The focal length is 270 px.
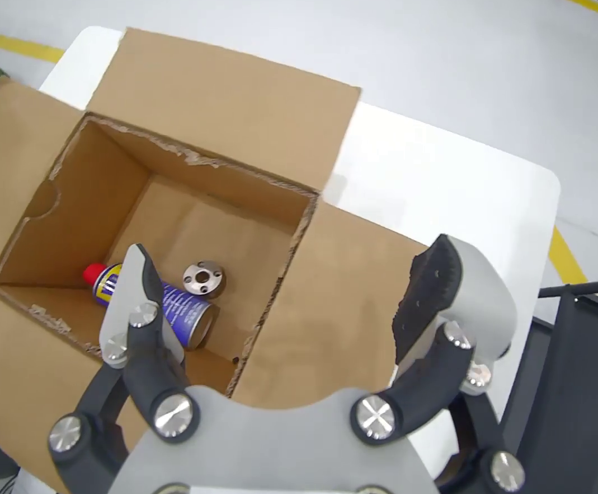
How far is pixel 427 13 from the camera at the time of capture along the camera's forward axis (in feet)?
4.260

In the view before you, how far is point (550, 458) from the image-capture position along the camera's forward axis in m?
0.518

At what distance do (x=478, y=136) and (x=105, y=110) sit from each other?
4.480 feet

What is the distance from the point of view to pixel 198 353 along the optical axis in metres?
0.356

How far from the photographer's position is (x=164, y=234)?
42.0 cm

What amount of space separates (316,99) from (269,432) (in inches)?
11.40

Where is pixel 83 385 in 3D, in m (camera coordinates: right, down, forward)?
(-0.199, 0.128, 0.235)

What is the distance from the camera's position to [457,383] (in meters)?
0.065

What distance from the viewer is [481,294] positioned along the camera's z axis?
0.252 ft

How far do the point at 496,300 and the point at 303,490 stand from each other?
0.068m

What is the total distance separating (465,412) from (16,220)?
1.381 feet

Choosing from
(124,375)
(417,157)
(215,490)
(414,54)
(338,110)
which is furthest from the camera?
(414,54)

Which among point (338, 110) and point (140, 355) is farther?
point (338, 110)

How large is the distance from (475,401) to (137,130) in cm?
36.7

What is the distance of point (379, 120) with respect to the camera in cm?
45.3

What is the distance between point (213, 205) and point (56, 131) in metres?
0.215

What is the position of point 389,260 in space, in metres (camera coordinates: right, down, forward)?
(0.083, 0.012, 0.252)

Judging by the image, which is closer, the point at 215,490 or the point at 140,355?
the point at 215,490

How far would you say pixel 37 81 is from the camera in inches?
48.98

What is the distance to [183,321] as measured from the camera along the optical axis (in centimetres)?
33.4

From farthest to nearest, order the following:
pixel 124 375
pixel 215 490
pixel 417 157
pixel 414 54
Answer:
pixel 414 54 → pixel 417 157 → pixel 124 375 → pixel 215 490

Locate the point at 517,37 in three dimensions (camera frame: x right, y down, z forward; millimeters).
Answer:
(1133, -1071, 1246)

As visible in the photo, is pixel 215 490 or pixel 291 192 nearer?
pixel 215 490
